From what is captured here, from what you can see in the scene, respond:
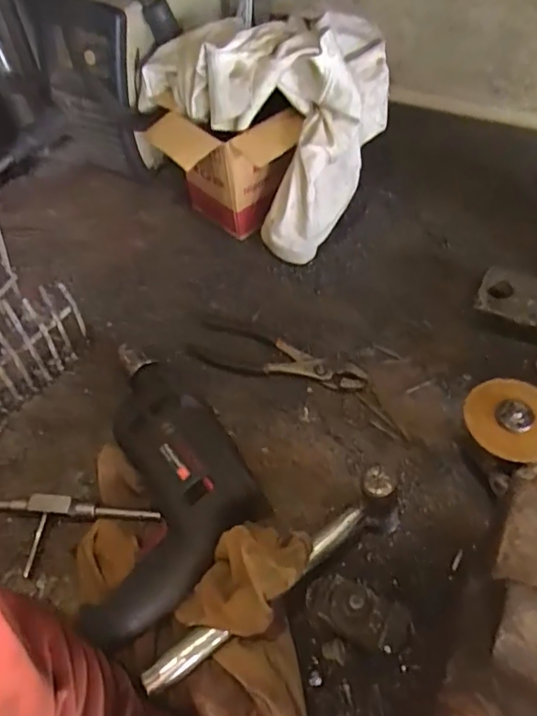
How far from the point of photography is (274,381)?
0.589 metres

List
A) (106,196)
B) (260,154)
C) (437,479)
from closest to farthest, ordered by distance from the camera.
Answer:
(437,479), (260,154), (106,196)

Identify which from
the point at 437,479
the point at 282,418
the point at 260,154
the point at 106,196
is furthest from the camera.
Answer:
the point at 106,196

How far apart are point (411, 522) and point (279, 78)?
44.9cm

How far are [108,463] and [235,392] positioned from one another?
153 mm

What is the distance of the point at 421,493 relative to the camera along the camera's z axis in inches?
20.17

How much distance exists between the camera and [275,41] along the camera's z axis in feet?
1.834

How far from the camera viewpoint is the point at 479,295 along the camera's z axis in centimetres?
60.8

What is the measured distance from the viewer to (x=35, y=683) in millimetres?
296

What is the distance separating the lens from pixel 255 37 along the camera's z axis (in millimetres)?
550

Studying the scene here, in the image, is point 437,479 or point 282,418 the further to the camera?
point 282,418

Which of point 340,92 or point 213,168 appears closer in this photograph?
point 340,92

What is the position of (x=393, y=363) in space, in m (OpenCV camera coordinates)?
(0.136, 0.005, 0.601)

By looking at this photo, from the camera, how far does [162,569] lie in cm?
42.9

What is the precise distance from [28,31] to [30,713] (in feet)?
3.373

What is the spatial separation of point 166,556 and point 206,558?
3.2 centimetres

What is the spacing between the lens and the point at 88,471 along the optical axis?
538mm

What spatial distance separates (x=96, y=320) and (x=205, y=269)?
15.3cm

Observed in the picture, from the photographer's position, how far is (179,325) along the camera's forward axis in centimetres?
64.1

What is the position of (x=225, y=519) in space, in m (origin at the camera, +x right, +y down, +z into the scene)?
(-0.033, 0.127, 0.432)

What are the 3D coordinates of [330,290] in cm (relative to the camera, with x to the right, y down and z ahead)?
(7.5, -8.2, 66.8)

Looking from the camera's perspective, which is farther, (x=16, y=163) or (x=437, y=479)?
(x=16, y=163)

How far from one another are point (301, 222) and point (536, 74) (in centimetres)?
45.9
